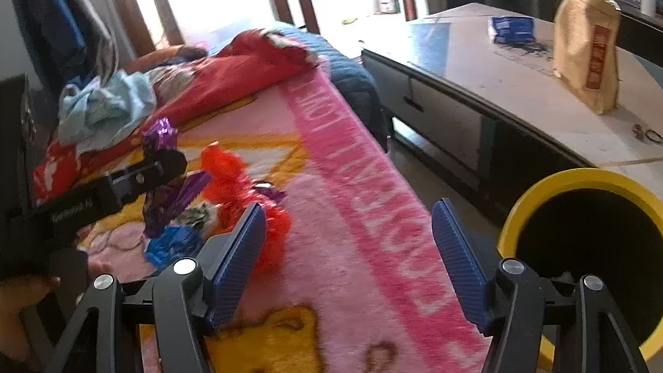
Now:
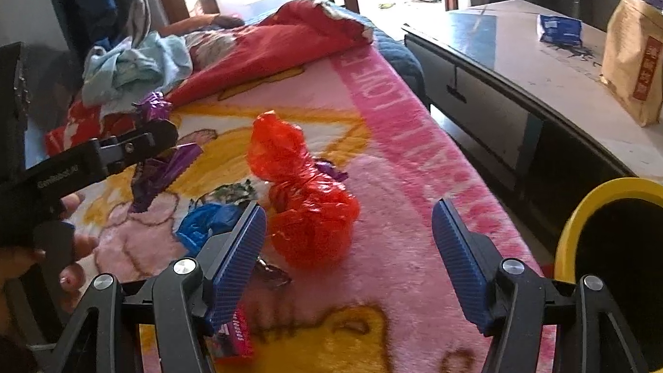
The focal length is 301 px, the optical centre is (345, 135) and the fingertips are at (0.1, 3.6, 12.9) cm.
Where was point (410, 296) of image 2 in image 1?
[337, 296]
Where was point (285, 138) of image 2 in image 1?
[227, 166]
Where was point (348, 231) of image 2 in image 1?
[281, 242]
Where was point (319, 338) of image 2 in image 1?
[262, 335]
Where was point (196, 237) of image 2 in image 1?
[161, 255]
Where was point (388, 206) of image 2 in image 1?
[320, 219]
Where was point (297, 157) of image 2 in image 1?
[236, 182]
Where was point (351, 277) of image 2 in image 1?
[287, 282]
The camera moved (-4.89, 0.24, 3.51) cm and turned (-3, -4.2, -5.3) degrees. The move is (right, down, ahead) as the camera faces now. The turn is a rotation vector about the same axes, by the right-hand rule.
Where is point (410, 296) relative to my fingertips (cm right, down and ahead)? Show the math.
Match in image 1: (337, 296)
Lens distortion: too large to triangulate
Depth by eye ~ 19.1 cm
Right of the camera ~ 4.7 cm
Down from the camera ~ 11.7 cm
Offset = (right, down, depth) - fingertips = (4.7, 11.7, 19.1) - (0.1, 3.6, 12.9) = (4.6, 8.1, 6.2) cm
Would closing now pinch that exact spot? no
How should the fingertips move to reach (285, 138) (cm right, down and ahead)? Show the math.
Match in image 1: (227, 166)
Lens distortion: too large to triangulate
Depth by eye ~ 27.2 cm
Right of the camera = (x - centre x) * depth / focal length = (285 - 345) * 27.2 / 301 = -5.4 cm
Down from the camera = (y - centre y) * depth / focal length = (138 - 135) * 27.2 / 301 = 0.3 cm
Offset = (right, down, depth) - fingertips = (-5.4, 0.3, 27.2) - (0.1, 3.6, 12.9) = (-5.5, -3.3, 14.3) cm
Would closing now pinch that exact spot? no
